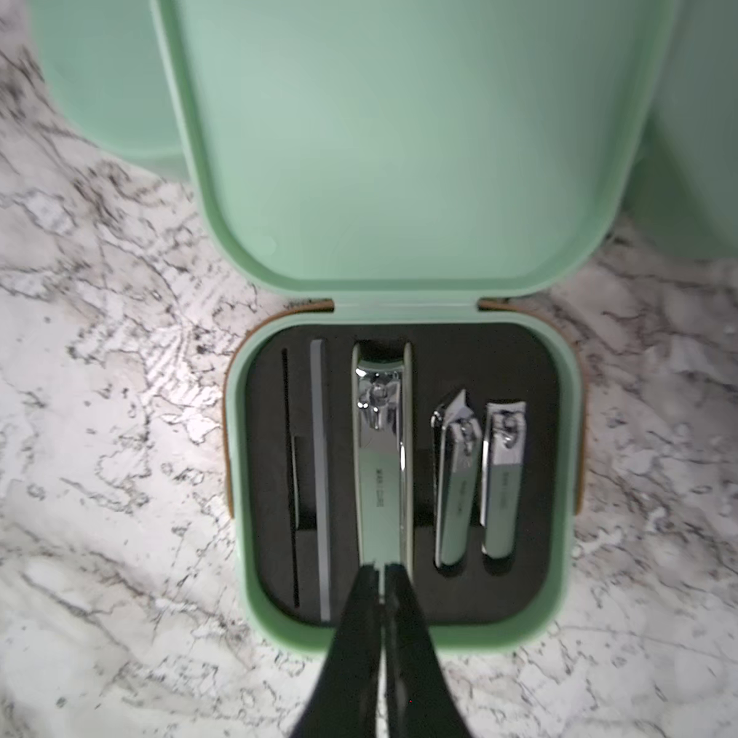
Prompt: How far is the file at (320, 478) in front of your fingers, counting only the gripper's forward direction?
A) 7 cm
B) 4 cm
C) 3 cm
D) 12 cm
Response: B)

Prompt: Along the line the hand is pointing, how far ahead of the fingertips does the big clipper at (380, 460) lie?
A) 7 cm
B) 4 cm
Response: B)

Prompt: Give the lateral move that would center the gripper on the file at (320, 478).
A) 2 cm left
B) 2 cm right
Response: A)

